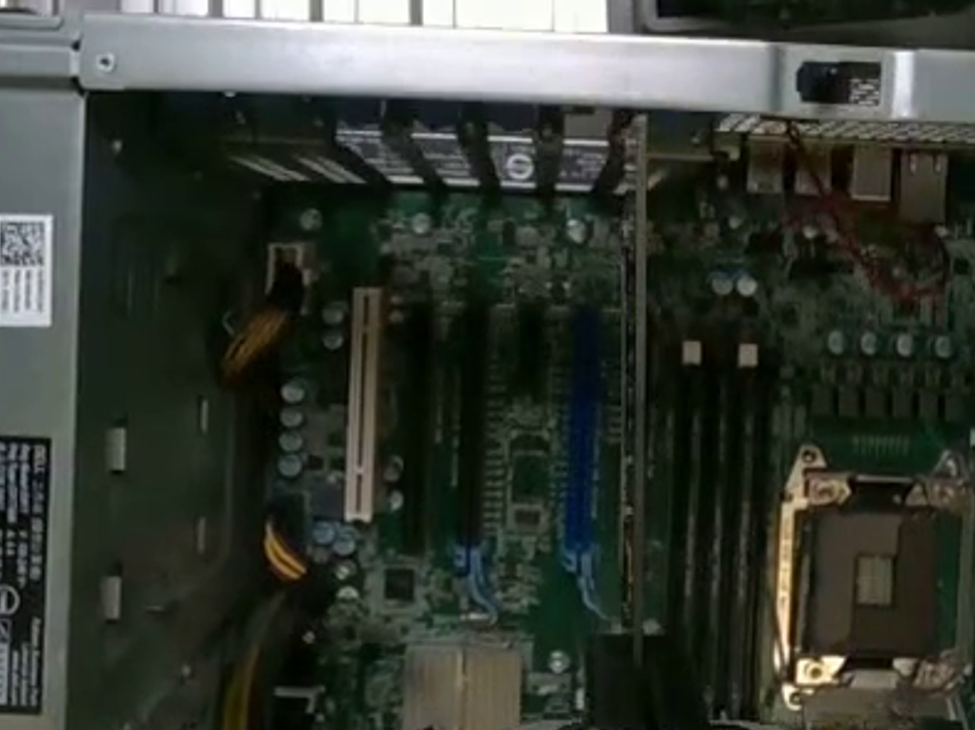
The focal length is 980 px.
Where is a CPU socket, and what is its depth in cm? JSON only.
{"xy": [872, 548], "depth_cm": 37.7}
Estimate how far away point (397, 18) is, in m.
0.391
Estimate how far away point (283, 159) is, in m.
0.302
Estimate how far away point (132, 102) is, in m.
0.249
